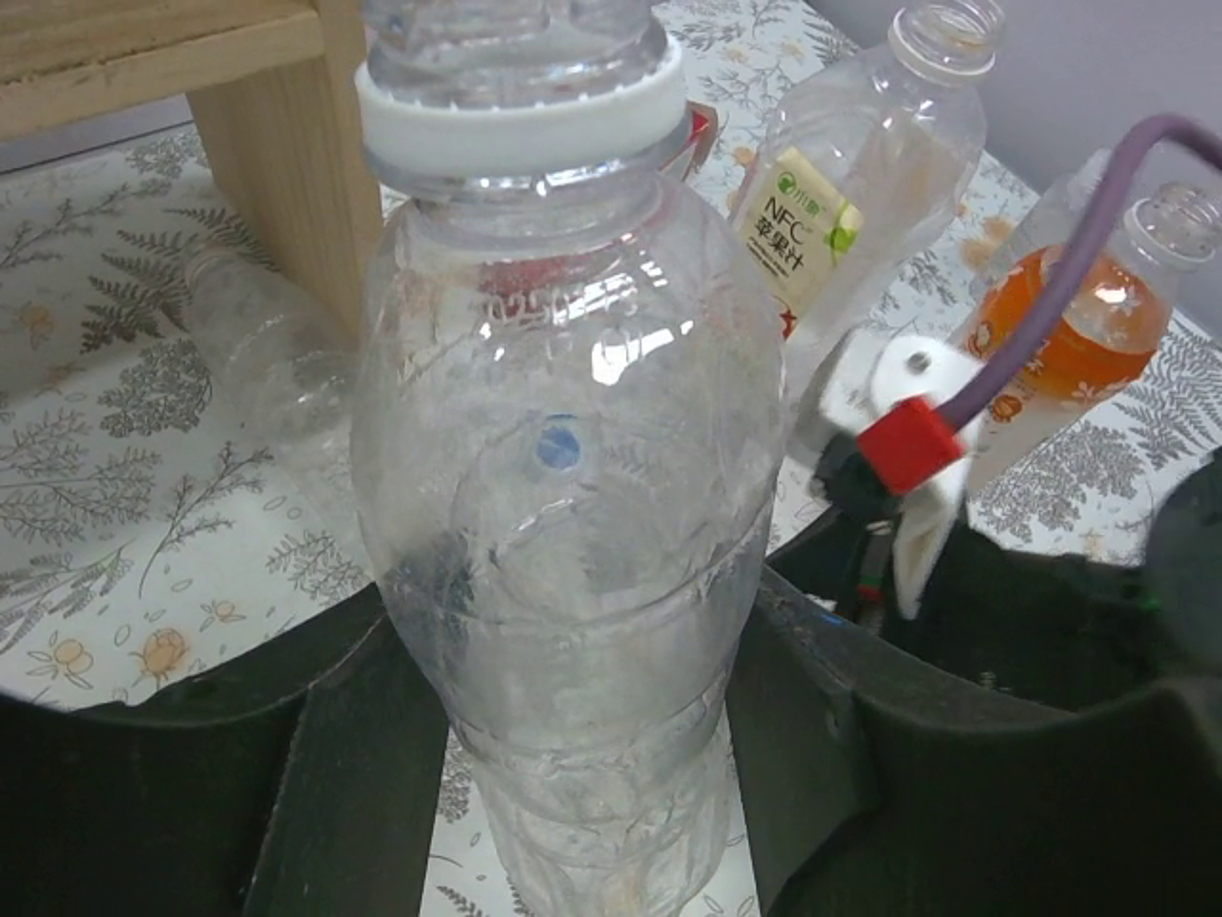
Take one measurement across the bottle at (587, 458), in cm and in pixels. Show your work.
True span ≈ 5.2 cm
Edges: (354, 458), (779, 458)
Span in pixels = 779 - 354 = 425 px
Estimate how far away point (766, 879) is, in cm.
10.3
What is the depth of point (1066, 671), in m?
0.21
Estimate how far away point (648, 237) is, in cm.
7.7
